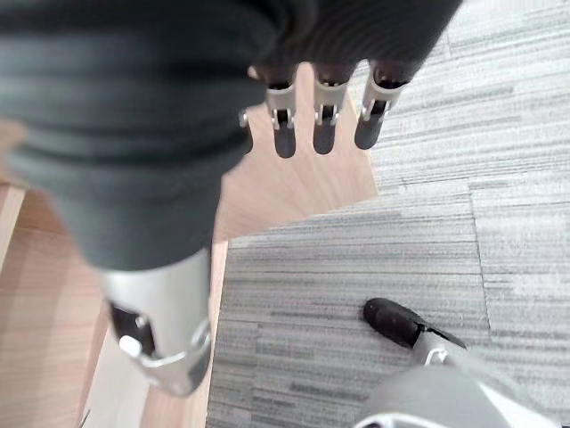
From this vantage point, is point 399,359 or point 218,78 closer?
point 218,78

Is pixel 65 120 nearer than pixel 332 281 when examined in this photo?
Yes

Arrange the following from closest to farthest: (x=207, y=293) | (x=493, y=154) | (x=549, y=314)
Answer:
(x=207, y=293) → (x=549, y=314) → (x=493, y=154)

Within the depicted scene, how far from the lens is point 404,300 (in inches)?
24.46

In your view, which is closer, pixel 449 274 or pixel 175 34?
pixel 175 34

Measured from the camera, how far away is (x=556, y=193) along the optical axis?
577 millimetres

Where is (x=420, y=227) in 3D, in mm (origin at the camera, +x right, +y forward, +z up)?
(350, 662, 1)

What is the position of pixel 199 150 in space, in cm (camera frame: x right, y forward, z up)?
(-1.6, 6.2, 1.7)

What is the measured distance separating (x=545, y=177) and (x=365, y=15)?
0.77 meters

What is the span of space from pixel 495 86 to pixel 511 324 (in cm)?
58.3

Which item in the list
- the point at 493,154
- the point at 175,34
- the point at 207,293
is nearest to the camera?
the point at 175,34

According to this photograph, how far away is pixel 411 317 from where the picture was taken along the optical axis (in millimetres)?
566

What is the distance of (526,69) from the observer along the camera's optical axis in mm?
692

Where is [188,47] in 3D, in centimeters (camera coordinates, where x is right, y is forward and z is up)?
(-1.5, 5.0, 3.2)

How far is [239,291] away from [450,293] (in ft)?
1.66

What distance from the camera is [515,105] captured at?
0.67m

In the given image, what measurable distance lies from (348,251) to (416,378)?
52.5cm

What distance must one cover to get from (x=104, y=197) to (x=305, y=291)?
685 millimetres

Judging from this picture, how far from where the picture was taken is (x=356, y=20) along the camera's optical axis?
0.231 ft

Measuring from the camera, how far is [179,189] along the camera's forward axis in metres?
0.06

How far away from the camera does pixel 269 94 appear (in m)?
0.14

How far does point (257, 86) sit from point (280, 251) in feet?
2.37

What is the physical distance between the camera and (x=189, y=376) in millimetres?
111
